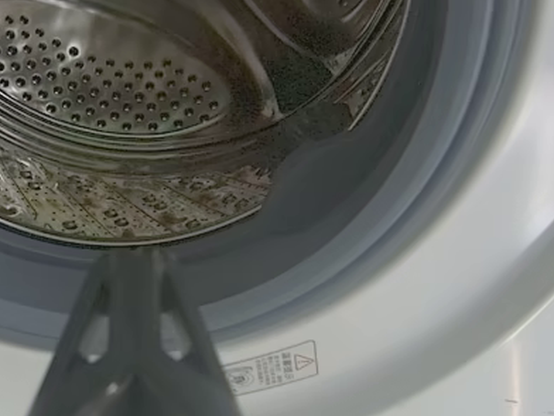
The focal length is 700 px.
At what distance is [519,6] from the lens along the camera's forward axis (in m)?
0.291

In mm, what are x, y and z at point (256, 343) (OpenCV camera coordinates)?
(-11, 70, 364)

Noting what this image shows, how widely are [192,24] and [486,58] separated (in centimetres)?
47.3

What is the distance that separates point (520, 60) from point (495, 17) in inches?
0.92

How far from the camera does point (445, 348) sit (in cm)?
36.9

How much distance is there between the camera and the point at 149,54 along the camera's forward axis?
73.4 centimetres

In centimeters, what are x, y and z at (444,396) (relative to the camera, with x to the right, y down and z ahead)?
(8.3, 9.6, 37.3)

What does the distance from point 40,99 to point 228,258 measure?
0.425 metres

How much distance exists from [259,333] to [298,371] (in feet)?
0.110

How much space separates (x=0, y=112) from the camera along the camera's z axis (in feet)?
2.319

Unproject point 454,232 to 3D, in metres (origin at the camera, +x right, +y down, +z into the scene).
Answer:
(0.080, 0.011, 0.342)

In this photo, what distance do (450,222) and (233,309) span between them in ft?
0.360

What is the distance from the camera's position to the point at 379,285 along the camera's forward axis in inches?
13.92

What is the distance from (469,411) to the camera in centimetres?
37.9

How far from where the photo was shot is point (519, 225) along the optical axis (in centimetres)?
34.2

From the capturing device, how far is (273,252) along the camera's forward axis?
369mm

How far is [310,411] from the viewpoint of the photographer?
1.271 ft
